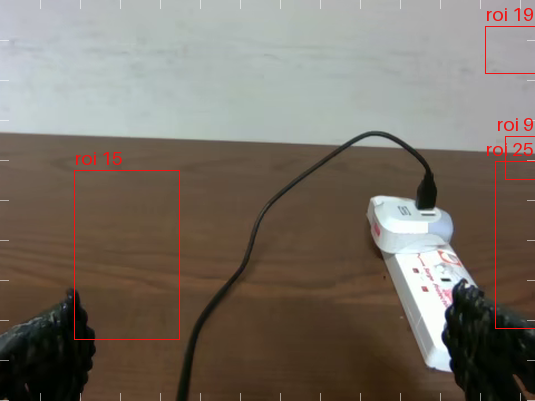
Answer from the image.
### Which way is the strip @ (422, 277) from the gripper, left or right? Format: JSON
{"value": "right"}

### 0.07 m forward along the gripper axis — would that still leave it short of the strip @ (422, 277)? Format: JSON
{"value": true}

